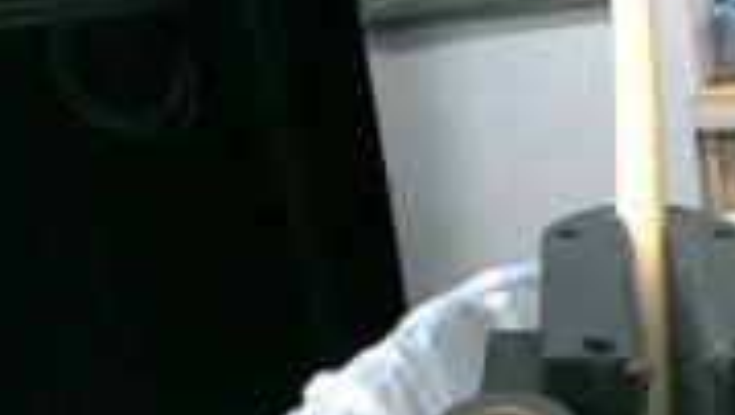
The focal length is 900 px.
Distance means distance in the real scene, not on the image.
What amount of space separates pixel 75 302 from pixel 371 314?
0.573 meters

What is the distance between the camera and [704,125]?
1500 mm

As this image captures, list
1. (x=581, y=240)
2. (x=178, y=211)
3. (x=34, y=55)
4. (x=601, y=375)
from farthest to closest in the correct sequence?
(x=178, y=211)
(x=34, y=55)
(x=581, y=240)
(x=601, y=375)

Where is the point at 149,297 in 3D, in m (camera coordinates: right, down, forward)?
(-0.391, 0.170, 1.787)

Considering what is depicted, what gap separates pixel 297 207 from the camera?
182.4 centimetres

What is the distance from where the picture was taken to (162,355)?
1.818 metres

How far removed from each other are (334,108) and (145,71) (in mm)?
346

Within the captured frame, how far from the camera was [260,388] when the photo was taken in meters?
1.971

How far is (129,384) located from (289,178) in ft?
1.577

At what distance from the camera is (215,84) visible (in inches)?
71.99

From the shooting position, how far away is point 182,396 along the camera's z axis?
186.3cm

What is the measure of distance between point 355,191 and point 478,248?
0.291 metres

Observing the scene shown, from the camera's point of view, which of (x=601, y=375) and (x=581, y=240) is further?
(x=581, y=240)

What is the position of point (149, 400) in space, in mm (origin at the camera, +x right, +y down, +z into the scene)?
(-398, 368, 1814)

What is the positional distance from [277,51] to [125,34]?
261 millimetres

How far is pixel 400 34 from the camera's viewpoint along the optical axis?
75.15 inches

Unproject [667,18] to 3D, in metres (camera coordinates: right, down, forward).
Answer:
(0.513, -0.327, 1.474)

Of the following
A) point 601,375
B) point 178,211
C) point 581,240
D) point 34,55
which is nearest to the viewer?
point 601,375

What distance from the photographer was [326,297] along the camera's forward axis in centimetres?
188.3

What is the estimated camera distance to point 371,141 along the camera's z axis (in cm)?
187.5

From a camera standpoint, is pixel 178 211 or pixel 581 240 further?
pixel 178 211

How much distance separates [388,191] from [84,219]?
1.872ft

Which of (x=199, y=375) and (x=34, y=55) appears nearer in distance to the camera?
(x=34, y=55)
